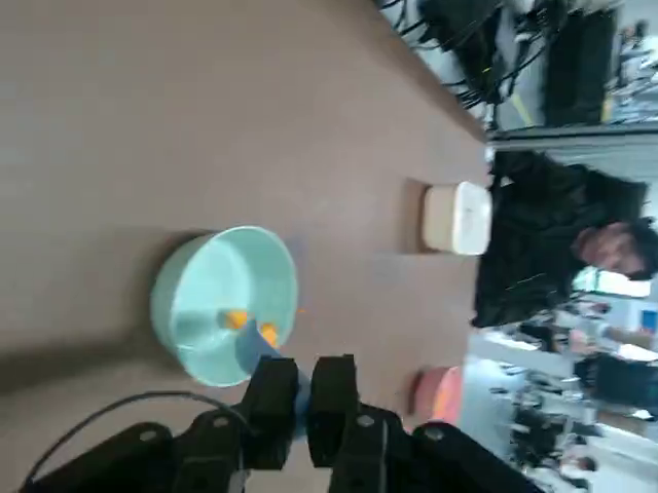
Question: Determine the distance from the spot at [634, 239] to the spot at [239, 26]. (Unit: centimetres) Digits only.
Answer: 158.3

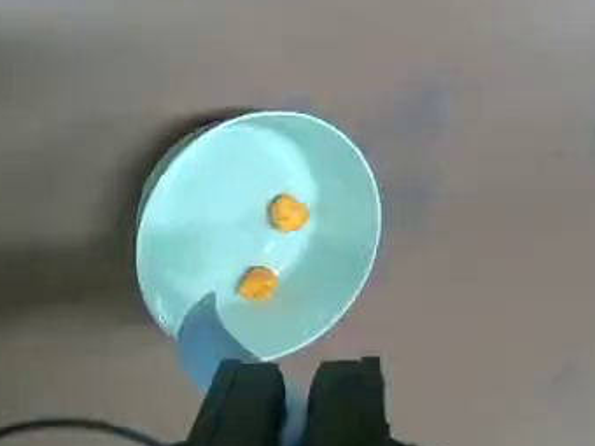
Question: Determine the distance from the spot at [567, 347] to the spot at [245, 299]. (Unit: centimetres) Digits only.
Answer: 28.5

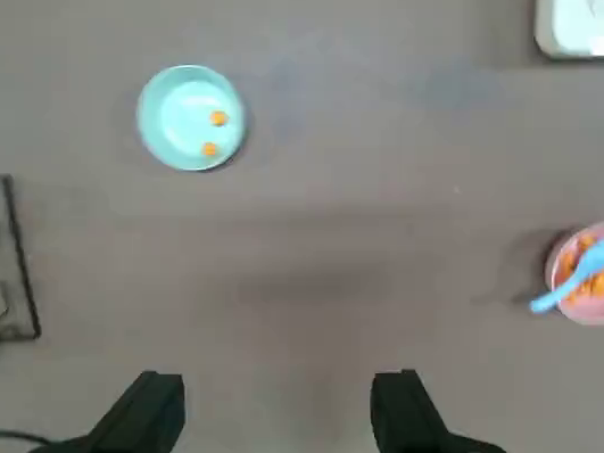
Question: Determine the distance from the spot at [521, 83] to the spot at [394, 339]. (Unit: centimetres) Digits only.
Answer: 38.5

